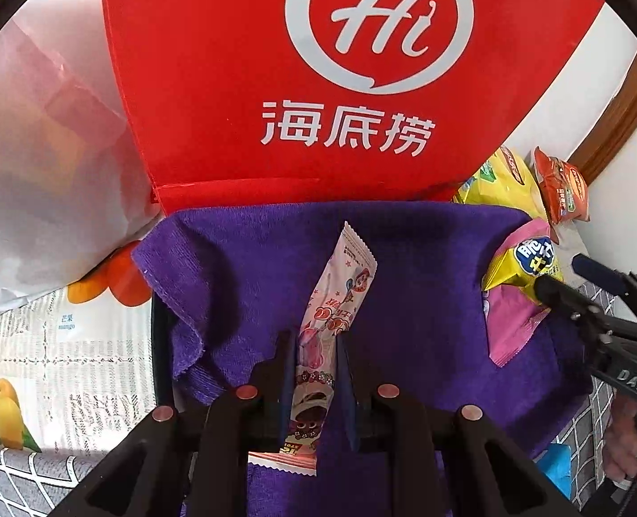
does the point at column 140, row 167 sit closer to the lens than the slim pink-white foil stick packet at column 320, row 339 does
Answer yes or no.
no

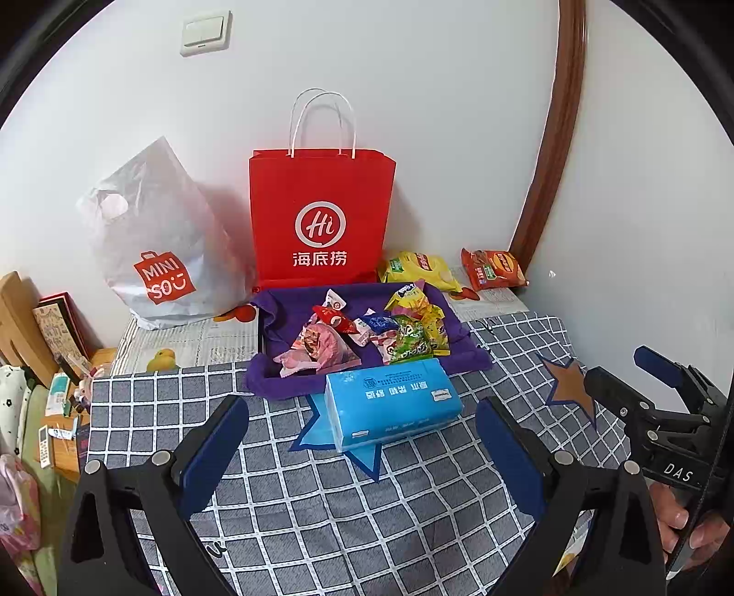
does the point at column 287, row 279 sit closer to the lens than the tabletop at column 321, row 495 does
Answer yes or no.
no

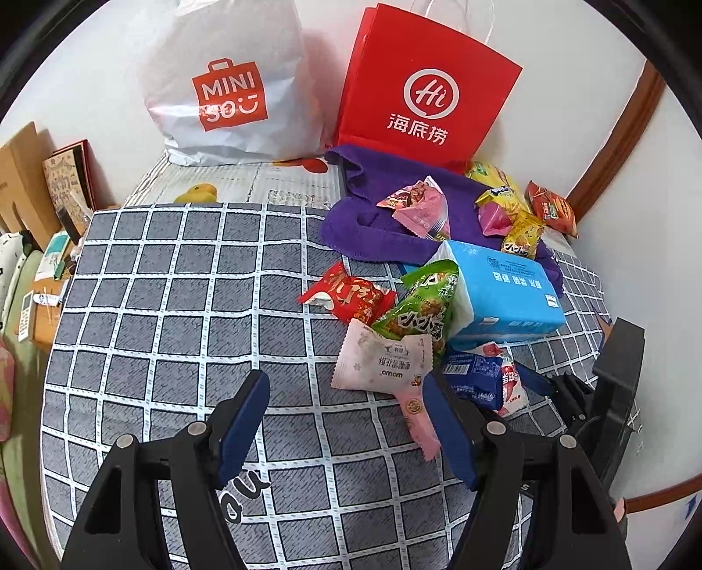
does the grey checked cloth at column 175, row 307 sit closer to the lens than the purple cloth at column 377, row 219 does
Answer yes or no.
yes

